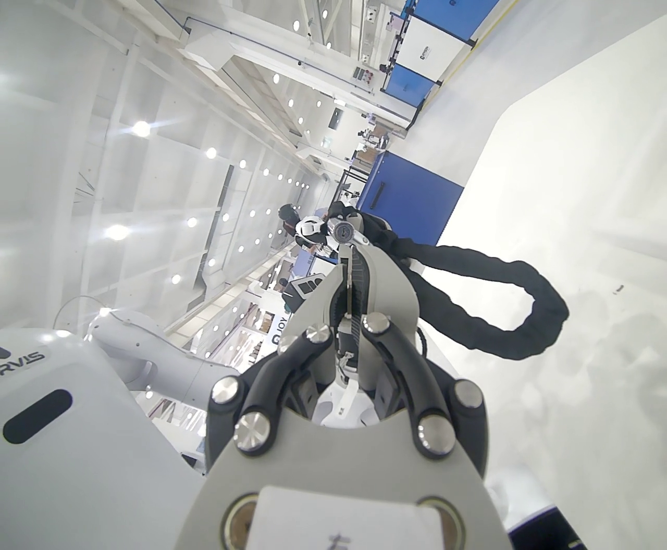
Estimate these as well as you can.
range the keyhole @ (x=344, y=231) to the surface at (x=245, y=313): 589.4 cm
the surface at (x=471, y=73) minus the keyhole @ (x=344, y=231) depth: 284.8 cm
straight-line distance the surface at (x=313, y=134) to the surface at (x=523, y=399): 678.5 cm
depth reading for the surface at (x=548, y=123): 43.7 cm
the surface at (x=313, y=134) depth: 608.4 cm
